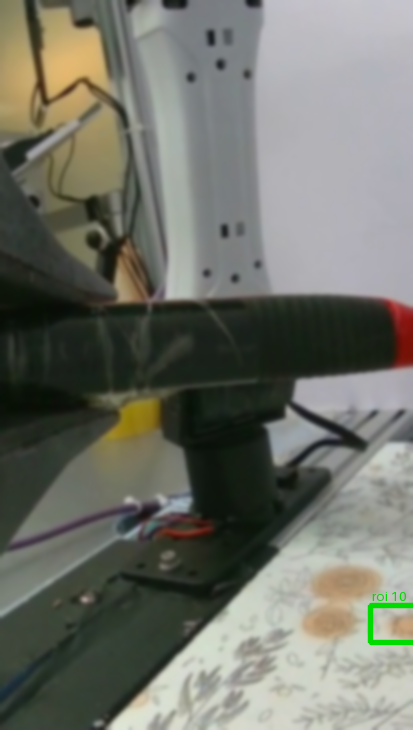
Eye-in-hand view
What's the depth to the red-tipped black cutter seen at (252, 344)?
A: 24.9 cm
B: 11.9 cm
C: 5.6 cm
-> B: 11.9 cm
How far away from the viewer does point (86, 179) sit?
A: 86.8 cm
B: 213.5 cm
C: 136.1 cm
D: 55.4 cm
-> A: 86.8 cm
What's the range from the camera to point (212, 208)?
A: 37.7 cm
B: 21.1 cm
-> A: 37.7 cm
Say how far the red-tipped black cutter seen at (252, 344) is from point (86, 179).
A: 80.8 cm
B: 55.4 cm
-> A: 80.8 cm
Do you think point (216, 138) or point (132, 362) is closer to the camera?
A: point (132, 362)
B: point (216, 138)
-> A: point (132, 362)
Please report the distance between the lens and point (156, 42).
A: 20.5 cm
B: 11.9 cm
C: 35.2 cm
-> C: 35.2 cm
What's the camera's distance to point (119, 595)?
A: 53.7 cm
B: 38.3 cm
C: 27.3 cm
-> B: 38.3 cm
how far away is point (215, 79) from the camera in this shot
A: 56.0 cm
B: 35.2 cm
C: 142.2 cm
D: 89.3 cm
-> B: 35.2 cm
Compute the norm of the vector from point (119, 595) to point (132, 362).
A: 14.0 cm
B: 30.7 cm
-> B: 30.7 cm
